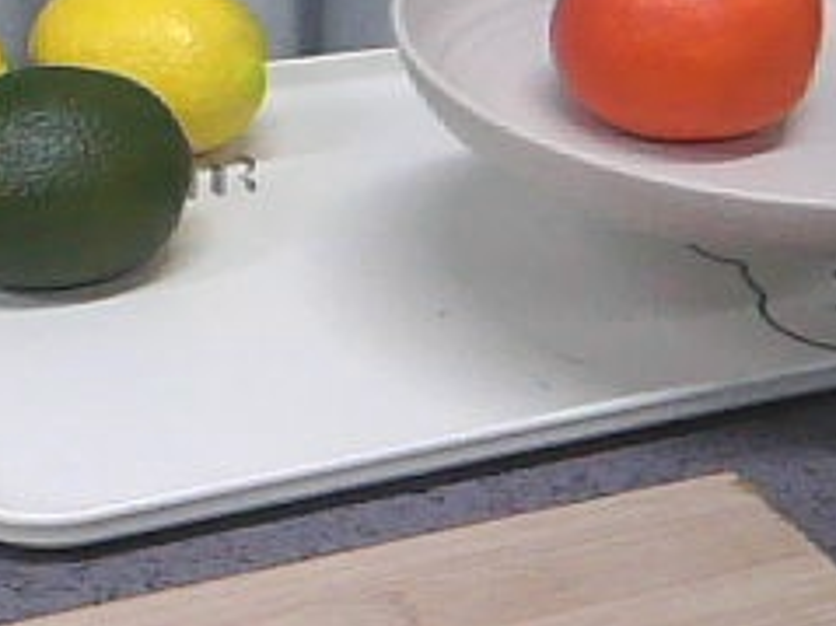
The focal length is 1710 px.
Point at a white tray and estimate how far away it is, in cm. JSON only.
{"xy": [369, 309], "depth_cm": 50.1}
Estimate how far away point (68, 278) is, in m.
0.489
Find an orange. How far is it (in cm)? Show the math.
Location: (690, 12)
Endpoints: (555, 11), (820, 35)
Span in the image = sqrt((820 - 555)**2 + (35 - 11)**2) = 266 px
True span ~ 6.9 cm
Distance from the camera = focal length * true span / span in the image = 1710 * 6.9 / 266 = 44.4 cm
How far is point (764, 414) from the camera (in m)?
0.460
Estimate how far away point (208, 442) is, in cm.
43.8
